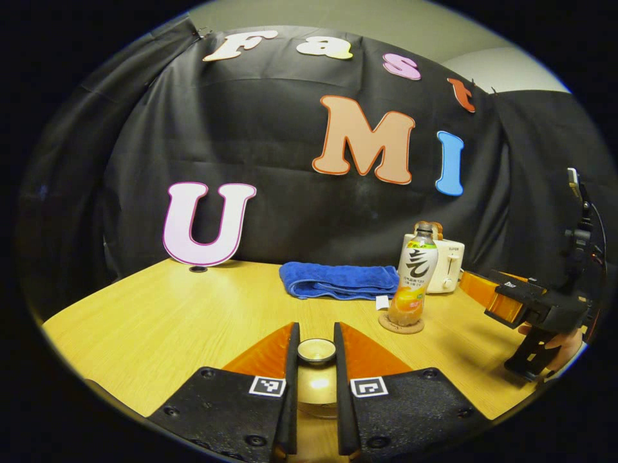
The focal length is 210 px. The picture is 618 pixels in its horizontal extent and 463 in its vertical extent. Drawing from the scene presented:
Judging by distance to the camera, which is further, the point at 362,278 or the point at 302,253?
the point at 302,253

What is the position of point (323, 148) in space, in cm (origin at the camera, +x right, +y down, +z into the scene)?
(4.3, -29.8, 60.5)

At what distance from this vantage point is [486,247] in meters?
0.708

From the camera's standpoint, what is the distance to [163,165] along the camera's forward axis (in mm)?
553

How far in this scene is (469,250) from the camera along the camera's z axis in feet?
2.398

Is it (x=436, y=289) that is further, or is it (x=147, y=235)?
(x=147, y=235)

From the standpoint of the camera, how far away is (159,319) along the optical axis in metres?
0.239

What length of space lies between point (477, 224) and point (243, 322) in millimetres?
995

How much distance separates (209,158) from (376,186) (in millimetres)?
564

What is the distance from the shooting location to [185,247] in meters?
0.560

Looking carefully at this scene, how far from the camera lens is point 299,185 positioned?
62.5cm

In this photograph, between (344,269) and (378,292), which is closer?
(378,292)

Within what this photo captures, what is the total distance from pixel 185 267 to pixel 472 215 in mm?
1116

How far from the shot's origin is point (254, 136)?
1.927 ft

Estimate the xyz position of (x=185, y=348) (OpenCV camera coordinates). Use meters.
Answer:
(-0.166, 0.173, 0.192)

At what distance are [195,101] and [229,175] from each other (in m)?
0.396

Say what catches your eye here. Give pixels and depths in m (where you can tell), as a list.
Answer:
- teacup lid (316, 351)
- round coaster (401, 324): 0.300 m
- water bottle (414, 281)

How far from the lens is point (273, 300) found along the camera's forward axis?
402 millimetres
